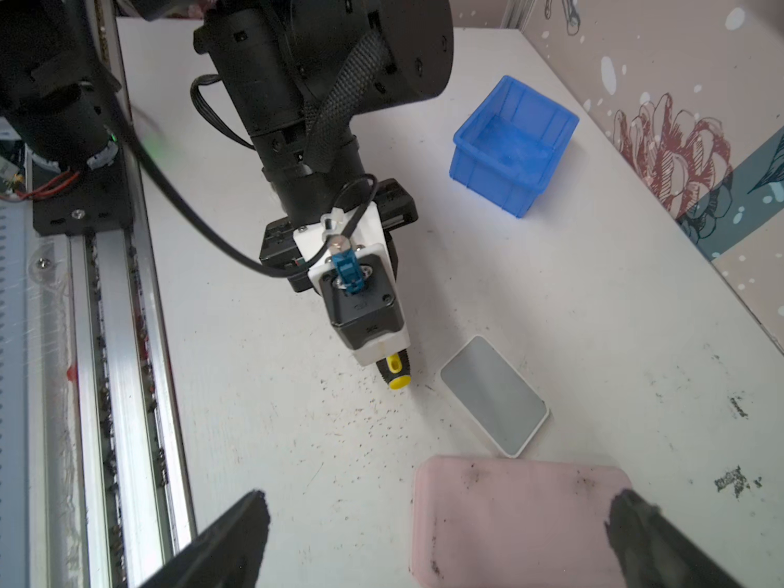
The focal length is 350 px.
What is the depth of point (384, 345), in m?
0.18
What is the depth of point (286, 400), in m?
0.31
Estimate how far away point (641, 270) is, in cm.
50.6
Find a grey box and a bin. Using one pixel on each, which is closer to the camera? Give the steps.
Grey box: at (492, 395), depth: about 33.9 cm
Bin: at (488, 175), depth: about 46.3 cm
Depths: 33.9 < 46.3
Answer: grey box
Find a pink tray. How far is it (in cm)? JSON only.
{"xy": [518, 524], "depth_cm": 28.5}
